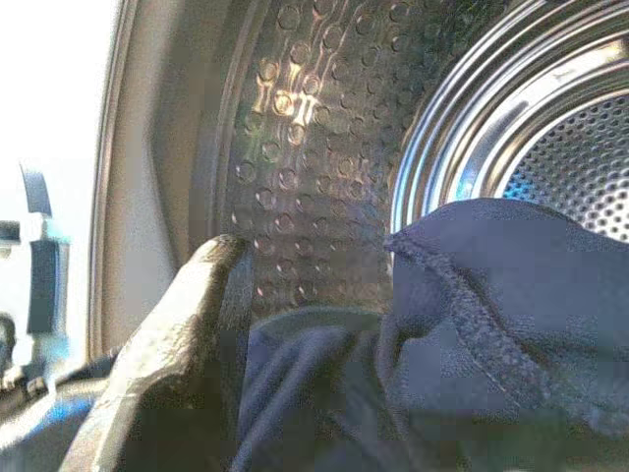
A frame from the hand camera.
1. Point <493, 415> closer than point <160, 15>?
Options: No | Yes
Yes
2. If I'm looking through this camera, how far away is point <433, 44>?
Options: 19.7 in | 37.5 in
19.7 in
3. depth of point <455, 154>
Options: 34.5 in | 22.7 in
22.7 in
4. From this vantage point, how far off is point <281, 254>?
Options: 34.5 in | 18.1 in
18.1 in
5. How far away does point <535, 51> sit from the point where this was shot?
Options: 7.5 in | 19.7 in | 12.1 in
19.7 in
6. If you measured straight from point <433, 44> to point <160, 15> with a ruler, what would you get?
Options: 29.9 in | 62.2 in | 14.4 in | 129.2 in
14.4 in
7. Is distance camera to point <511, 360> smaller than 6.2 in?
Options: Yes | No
Yes
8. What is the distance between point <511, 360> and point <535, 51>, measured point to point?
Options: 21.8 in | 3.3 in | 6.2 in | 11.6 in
21.8 in
